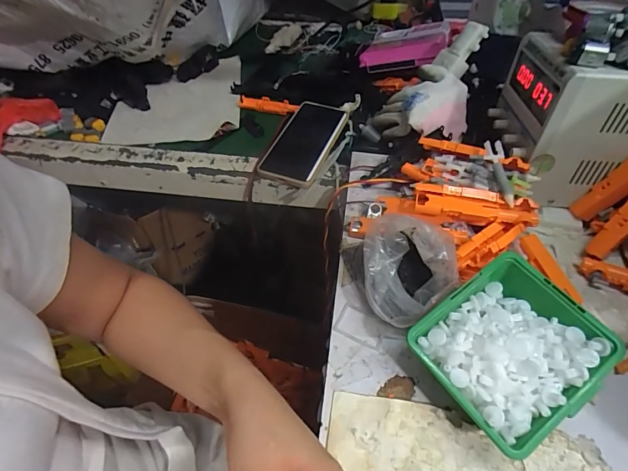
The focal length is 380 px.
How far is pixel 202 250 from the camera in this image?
108.8 cm

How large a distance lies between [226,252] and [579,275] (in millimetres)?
899

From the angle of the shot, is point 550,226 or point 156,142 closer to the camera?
point 550,226

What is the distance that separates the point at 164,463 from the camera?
372 millimetres

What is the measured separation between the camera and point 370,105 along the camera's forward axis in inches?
24.07

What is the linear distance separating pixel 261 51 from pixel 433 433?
0.73 m

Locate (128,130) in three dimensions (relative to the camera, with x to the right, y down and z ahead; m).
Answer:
(-0.284, -0.161, 0.590)

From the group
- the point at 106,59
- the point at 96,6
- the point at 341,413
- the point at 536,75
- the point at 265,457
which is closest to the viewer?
the point at 265,457

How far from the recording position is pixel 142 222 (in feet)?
2.97

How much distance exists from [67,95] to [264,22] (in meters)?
0.45

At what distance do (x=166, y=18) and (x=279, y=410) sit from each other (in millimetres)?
612

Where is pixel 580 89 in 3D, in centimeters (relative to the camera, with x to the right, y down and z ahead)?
(23.5, -12.9, 34.0)

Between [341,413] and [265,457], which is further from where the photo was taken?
[341,413]

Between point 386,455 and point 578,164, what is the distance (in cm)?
33.5

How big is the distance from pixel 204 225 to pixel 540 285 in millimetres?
863

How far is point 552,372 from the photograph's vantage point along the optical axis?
284 mm

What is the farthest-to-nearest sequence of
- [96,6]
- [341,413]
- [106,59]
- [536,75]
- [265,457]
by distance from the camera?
[106,59]
[96,6]
[536,75]
[341,413]
[265,457]

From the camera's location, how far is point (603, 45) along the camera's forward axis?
33.2 centimetres

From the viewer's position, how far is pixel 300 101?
24.52 inches

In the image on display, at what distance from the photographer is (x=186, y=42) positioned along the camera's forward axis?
67.0 centimetres

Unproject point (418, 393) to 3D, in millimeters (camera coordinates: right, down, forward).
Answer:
(87, 131, 320)

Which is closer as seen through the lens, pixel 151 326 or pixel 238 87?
pixel 151 326

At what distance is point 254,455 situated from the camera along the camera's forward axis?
219 millimetres
